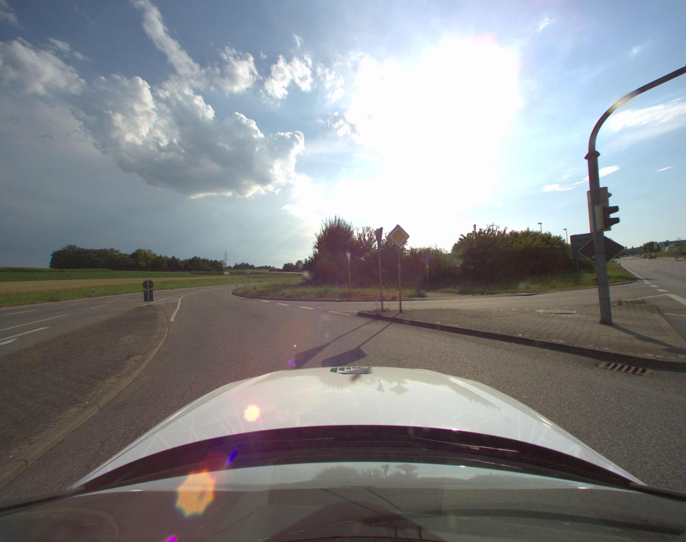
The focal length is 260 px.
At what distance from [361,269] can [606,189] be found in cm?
2086

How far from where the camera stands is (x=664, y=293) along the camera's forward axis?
11023 mm

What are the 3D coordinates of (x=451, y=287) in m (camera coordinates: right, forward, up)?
(8.96, 22.18, -1.56)

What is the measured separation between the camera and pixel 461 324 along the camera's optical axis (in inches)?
260

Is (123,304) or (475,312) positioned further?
(123,304)

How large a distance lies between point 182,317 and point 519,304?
1466 cm

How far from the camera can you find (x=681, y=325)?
5808 mm

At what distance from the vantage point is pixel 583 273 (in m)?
28.4

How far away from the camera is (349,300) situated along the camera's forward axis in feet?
52.8

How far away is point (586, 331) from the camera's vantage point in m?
5.62

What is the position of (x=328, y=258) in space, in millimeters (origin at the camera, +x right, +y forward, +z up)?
(-2412, 31919, 1321)

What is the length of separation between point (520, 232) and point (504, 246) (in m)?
9.82

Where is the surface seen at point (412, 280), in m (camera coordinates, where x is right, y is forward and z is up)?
(6.29, 24.83, -1.02)

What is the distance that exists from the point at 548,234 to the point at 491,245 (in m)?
8.75

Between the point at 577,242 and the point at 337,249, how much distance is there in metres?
26.4

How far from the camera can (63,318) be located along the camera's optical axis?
13615mm

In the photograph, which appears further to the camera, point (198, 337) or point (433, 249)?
point (433, 249)

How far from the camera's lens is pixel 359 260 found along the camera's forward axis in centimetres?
2784

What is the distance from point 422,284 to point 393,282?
2822 millimetres

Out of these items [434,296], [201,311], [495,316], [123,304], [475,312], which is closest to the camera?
[495,316]

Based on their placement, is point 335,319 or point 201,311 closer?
point 335,319

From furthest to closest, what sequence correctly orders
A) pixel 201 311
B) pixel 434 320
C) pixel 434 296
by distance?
pixel 434 296, pixel 201 311, pixel 434 320

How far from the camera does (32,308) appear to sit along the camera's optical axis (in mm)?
21288
